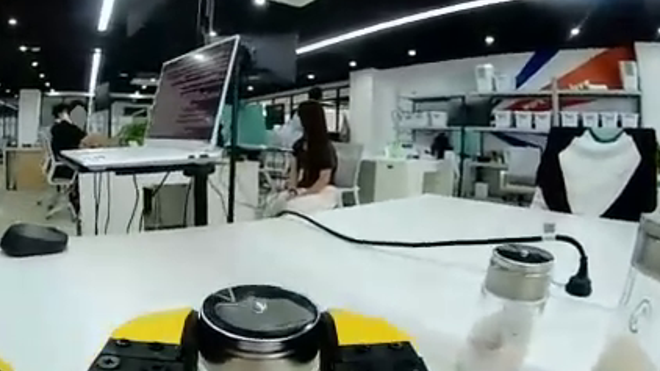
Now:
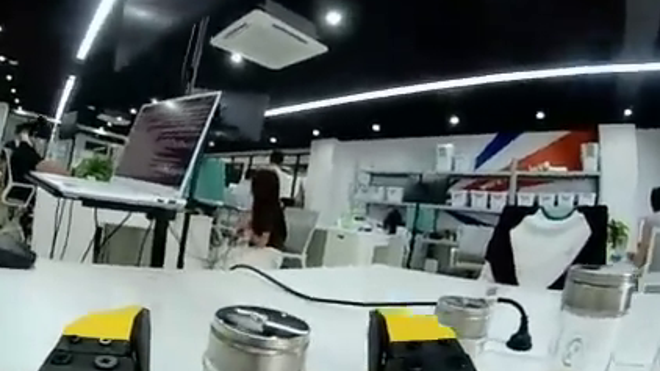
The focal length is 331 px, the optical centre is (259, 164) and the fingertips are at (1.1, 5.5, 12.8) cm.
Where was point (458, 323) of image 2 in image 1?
[514, 279]
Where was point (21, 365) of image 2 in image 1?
[66, 367]
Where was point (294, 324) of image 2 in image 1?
[300, 313]
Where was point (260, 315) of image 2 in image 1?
[264, 304]
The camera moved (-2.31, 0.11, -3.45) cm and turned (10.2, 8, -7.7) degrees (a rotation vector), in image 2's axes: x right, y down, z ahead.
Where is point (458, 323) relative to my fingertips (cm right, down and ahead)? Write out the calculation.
In image 1: (514, 279)
Lens distortion: large, but it has little effect on this depth
With the camera's turn undone = (514, 279) rotated by (-10.2, -8, 7.7) degrees = (444, 367)
Shift in y = 367 - 323 = 44 px
Pixels from centre = 367 - 164 = 203 px
Depth = (focal length * move down - pixels from centre * move ahead) / shift = (331 * 0.11 - 203 * (-3.45)) / 44 = (36.41 - (-700.35)) / 44 = 736.76 / 44 = 16.7 cm
Right of the camera ≈ 12.8 cm
Down from the camera ≈ 10.3 cm
Offset = (right, down, depth) - fingertips = (12.8, 10.3, 16.7) - (1.1, 5.5, 12.8) = (11.7, 4.8, 3.9) cm
Would the fingertips close on that exact spot? no
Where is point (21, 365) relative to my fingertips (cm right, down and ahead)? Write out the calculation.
In image 1: (66, 367)
Lens distortion: too large to triangulate
Depth ≈ 14.6 cm
Right of the camera ≈ -16.0 cm
Down from the camera ≈ 13.5 cm
Offset = (right, down, depth) - fingertips = (-16.0, 13.5, 14.6) - (1.1, 5.5, 12.8) = (-17.1, 8.0, 1.8) cm
Would the fingertips close on that exact spot? no
